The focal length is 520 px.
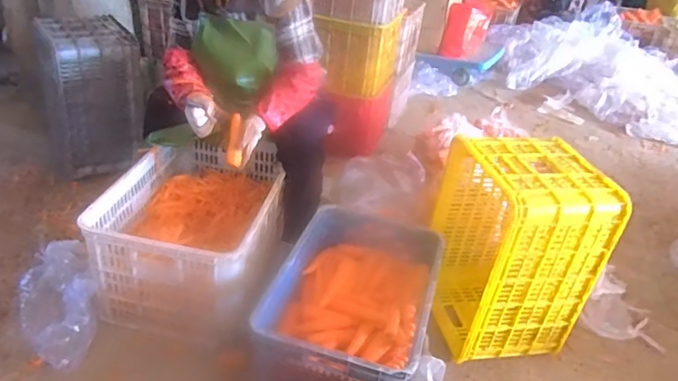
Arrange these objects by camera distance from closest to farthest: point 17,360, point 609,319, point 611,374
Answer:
point 17,360 → point 611,374 → point 609,319

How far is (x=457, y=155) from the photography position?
4.703ft

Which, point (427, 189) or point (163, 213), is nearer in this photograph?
point (163, 213)

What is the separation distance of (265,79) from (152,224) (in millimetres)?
546

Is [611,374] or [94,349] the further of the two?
[611,374]

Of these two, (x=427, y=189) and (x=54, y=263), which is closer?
(x=54, y=263)

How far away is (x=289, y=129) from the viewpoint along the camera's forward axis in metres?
1.538

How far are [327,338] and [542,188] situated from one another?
0.612 meters

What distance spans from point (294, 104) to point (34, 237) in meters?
0.919

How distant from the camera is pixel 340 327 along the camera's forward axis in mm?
1246

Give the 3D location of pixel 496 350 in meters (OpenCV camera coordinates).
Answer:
(0.424, 0.434, 1.395)

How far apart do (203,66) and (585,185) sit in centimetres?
112.9

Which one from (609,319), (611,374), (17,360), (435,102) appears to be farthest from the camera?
(435,102)

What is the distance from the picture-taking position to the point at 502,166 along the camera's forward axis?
4.296ft

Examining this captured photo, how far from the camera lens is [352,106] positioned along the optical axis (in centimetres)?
218.3

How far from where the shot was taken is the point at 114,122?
73.95 inches

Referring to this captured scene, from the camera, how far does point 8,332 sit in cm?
124.5

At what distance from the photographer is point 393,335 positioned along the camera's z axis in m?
1.247

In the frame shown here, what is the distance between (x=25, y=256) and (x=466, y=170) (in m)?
1.356

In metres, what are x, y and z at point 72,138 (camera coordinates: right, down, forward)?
(-0.966, -0.187, 1.840)

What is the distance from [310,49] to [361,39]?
533 mm

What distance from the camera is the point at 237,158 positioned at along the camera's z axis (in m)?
1.453

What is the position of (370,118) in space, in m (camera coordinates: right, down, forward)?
(0.136, -0.315, 2.276)
